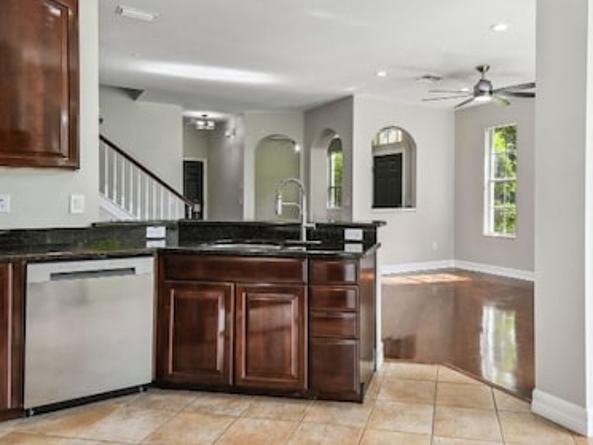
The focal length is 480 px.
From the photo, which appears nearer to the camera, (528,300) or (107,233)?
(107,233)

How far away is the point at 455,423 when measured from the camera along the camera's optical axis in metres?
2.55

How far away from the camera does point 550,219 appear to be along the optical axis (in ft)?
8.10

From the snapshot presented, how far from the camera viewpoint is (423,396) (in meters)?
2.94

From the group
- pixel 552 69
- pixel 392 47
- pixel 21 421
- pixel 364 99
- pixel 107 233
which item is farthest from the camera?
pixel 364 99

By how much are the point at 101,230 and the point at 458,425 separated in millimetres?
2532

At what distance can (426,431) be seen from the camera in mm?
2485

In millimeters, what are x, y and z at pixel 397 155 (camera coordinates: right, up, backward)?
(1817, 1184, -8283)

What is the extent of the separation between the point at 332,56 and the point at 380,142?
371 centimetres

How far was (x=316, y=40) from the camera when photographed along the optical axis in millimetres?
4776

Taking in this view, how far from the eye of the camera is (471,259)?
7896mm

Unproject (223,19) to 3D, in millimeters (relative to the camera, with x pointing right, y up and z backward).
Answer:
(-617, 1804, -4336)

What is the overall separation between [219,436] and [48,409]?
1040mm

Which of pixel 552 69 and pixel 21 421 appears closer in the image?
pixel 552 69

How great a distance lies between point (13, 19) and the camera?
300cm

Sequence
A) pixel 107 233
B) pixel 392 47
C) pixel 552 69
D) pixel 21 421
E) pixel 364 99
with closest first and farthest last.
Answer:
pixel 552 69 < pixel 21 421 < pixel 107 233 < pixel 392 47 < pixel 364 99

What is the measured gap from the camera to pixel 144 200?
277 inches

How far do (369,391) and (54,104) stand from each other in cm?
261

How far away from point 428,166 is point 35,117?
615 centimetres

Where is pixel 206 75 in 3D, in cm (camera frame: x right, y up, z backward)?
(-113, 192, -644)

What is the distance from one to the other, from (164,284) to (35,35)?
1.66 meters

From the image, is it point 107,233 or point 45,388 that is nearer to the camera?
point 45,388

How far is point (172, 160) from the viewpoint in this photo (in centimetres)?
818
